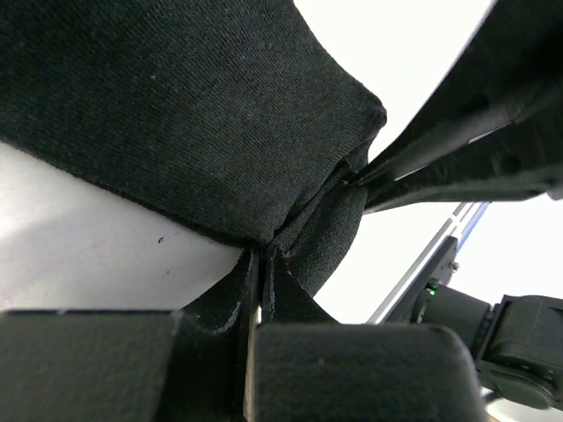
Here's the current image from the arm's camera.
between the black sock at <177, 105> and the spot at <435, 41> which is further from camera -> the spot at <435, 41>
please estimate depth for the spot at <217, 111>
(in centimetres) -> roughly 11.5 cm
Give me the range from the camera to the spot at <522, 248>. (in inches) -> roughly 21.8 in
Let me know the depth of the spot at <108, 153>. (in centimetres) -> roughly 9.4 cm
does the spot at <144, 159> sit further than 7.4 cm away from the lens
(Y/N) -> Y
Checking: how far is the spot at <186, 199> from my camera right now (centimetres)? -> roughly 11.6 cm
